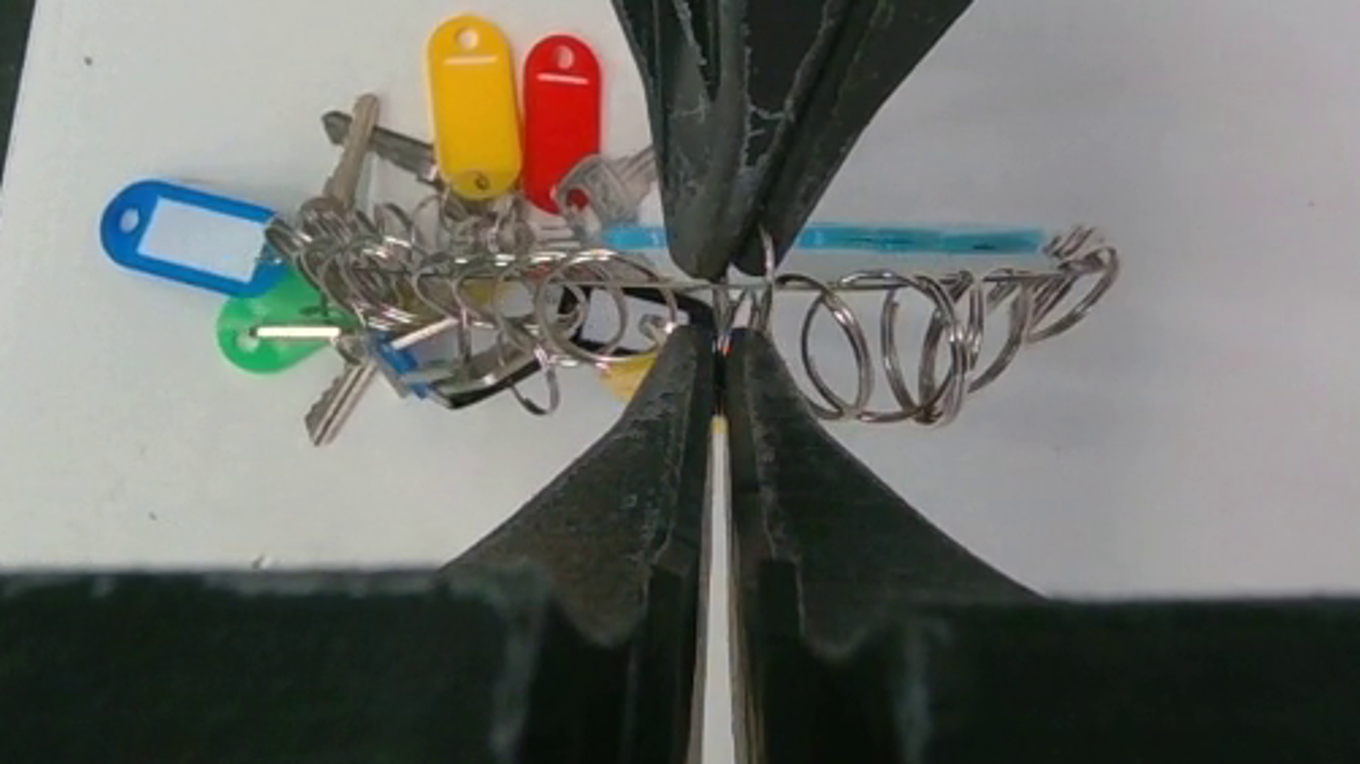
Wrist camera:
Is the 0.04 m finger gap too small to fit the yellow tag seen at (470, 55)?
no
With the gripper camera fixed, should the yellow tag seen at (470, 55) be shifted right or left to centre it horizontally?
right
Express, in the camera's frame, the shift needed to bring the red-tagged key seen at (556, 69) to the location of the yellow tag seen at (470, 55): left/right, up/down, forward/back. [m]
left by 0.022, then up by 0.003, then back by 0.008
